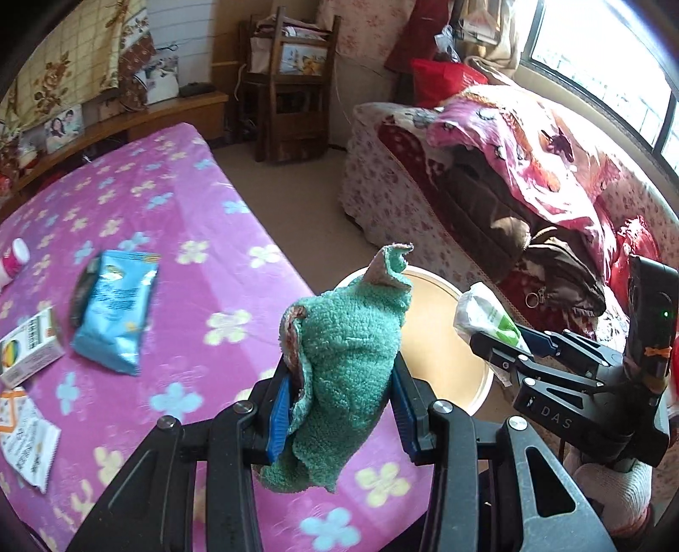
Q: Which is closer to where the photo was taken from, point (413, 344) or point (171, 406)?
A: Point (171, 406).
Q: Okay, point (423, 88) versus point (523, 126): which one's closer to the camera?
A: Point (523, 126) is closer.
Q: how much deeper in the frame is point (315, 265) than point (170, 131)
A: I'd say 41.7 cm.
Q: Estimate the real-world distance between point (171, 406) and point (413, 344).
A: About 46.7 cm.
